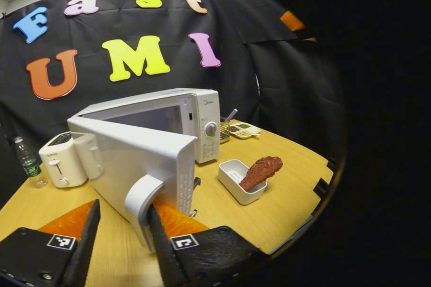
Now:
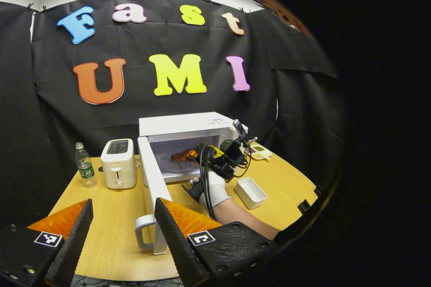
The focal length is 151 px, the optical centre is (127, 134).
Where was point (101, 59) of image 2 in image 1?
[53, 53]
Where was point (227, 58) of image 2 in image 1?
[190, 36]
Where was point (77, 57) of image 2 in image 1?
[30, 55]
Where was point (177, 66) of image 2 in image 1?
[134, 48]
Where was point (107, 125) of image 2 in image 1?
[63, 121]
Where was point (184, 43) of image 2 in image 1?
[140, 26]
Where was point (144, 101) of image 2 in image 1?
[101, 89]
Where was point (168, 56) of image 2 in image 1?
[122, 40]
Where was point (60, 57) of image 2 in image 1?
[14, 58]
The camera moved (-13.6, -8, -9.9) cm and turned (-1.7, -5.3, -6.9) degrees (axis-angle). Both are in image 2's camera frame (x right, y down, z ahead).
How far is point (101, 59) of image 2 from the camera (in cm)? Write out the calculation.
Match in image 1: (53, 53)
Lens distortion: too large to triangulate
Estimated depth ≈ 76.4 cm
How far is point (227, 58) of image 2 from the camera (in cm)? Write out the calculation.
Match in image 1: (190, 36)
Lens distortion: too large to triangulate
Estimated depth ≈ 72.1 cm
